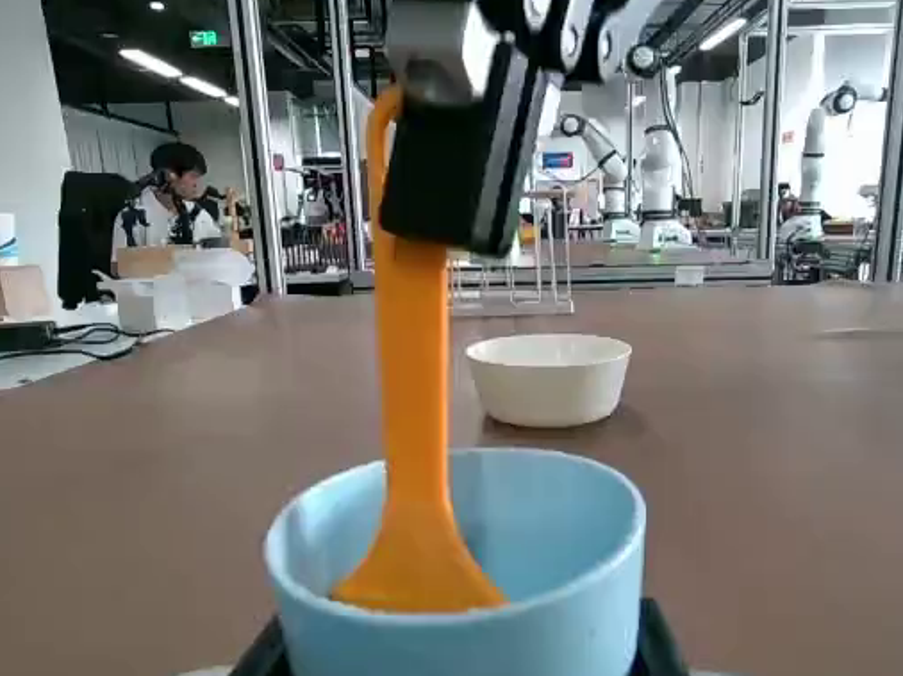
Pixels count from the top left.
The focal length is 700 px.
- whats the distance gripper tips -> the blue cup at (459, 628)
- It measures 2.3 in.
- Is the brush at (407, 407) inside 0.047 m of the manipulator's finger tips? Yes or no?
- no
